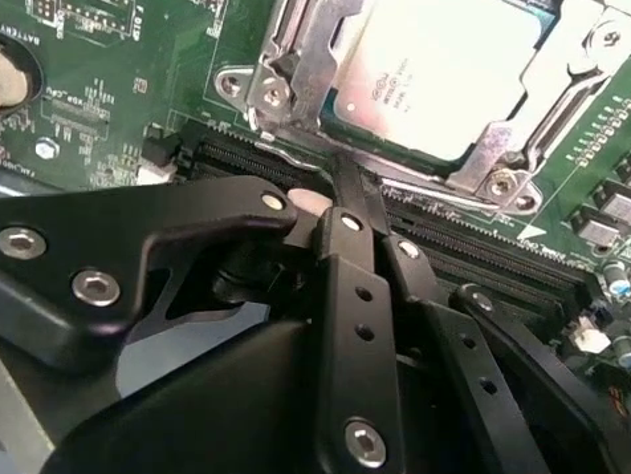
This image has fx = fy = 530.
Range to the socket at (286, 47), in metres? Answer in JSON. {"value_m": 0.134}
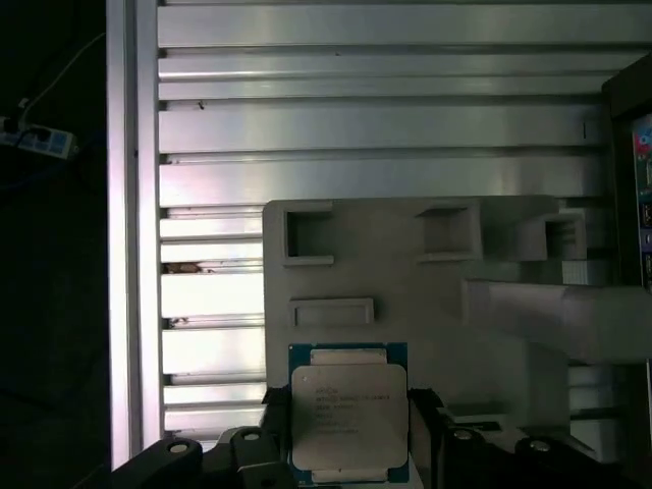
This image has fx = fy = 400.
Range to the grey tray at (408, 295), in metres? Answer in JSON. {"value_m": 0.287}
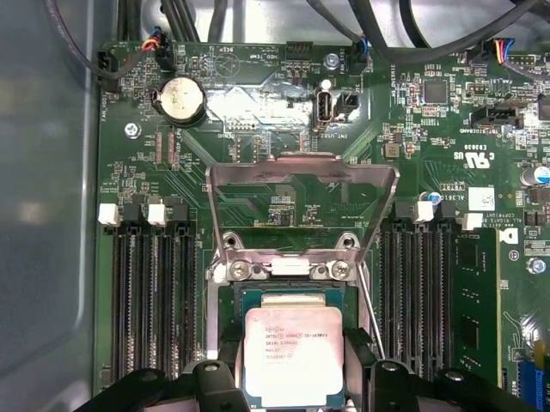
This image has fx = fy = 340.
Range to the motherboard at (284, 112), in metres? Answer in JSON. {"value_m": 0.165}
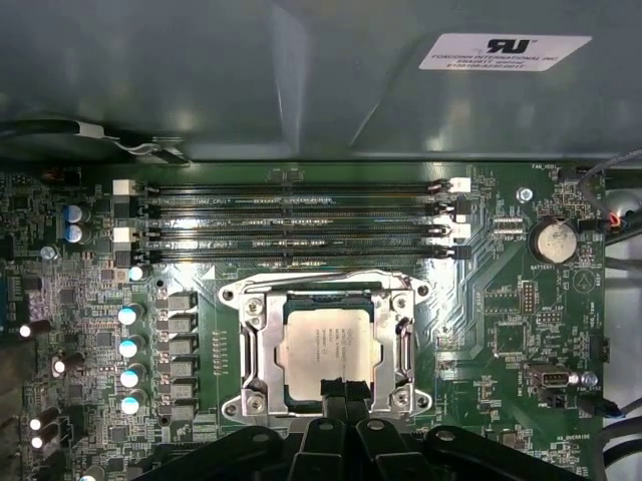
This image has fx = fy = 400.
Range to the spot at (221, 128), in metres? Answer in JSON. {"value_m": 0.151}
